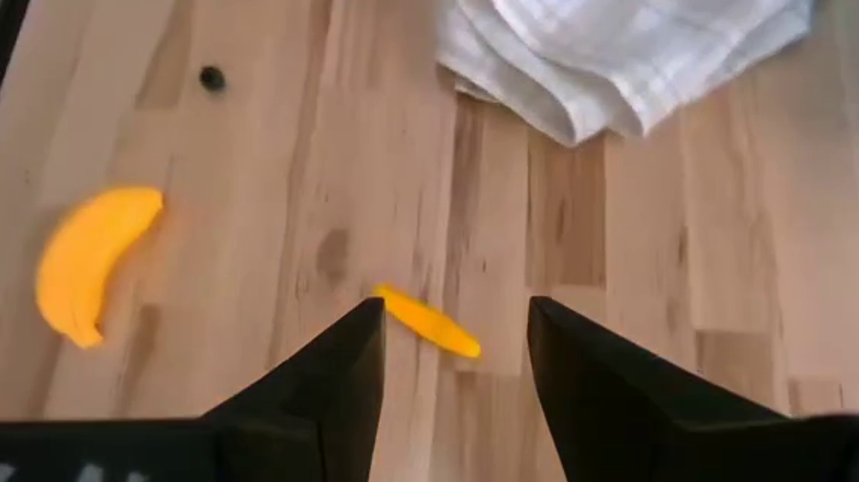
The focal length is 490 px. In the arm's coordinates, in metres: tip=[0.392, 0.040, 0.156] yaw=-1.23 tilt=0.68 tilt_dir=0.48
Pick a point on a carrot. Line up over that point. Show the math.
Carrot: at (430, 325)
Spot straight below the gripper: (470, 358)
Gap right in the picture ~ -0.021 m
Gap up in the picture ~ 0.017 m
Picture right, in the arm's axes = (cos(yaw), sin(yaw)) = (cos(-1.23), sin(-1.23)) = (0.334, -0.942)
Picture up, in the arm's axes = (-sin(yaw), cos(yaw)) = (0.942, 0.334)
Move = gap right * picture right + gap up * picture up = -0.021 * (0.334, -0.942) + 0.017 * (0.942, 0.334) = (0.009, 0.025) m
New position = tip + move = (0.392, 0.040) + (0.009, 0.025) = (0.401, 0.065) m
Distance to move = sqrt(0.009**2 + 0.025**2) = 0.027 m
Already lined up (within 0.02 m)? 0.027 >= 0.02, so no
